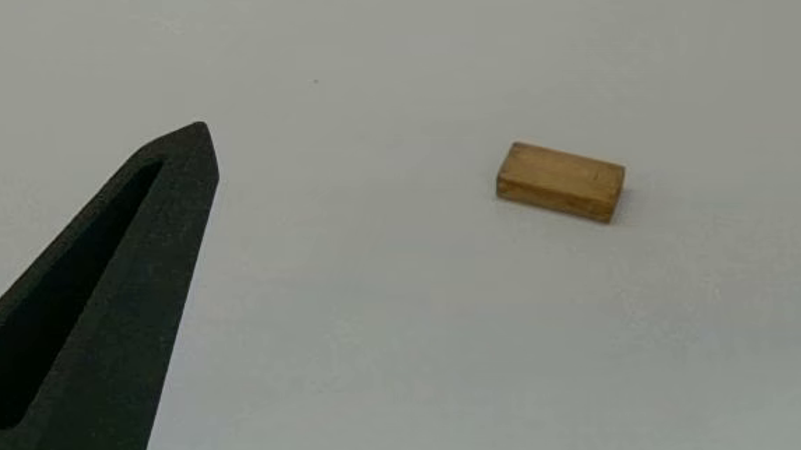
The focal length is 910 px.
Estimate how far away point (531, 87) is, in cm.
51.4
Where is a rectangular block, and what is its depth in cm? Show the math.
Position in the image: (559, 182)
Endpoints: (501, 167), (619, 195)
Size in the image = √((619 − 501)² + (195 − 167)²) = 121 px
Actual size ≈ 5.9 cm
Distance = focal length × actual size / size in the image = 910 × 5.9 / 121 = 44.4 cm
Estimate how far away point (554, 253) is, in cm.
41.2
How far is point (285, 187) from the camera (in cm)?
44.9
